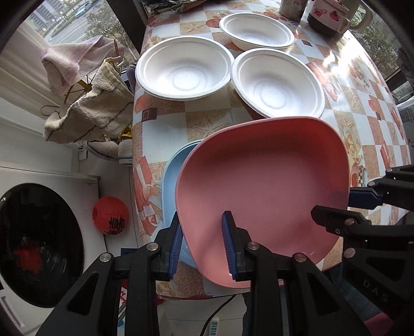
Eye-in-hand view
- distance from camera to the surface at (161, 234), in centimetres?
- 8.9 cm
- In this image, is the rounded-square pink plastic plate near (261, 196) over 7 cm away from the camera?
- yep
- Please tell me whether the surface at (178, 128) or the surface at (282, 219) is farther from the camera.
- the surface at (178, 128)
